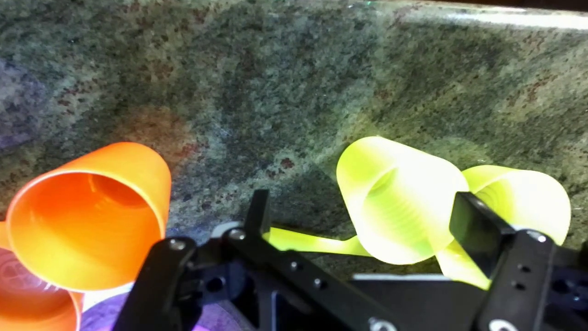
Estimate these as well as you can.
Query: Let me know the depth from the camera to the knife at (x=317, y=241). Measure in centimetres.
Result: Close to 30.8 centimeters.
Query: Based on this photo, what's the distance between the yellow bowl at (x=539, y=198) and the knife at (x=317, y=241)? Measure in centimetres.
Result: Somewhere around 19.8 centimeters.
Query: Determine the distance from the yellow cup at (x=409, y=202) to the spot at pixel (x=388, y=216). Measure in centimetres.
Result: They're about 1.9 centimeters apart.
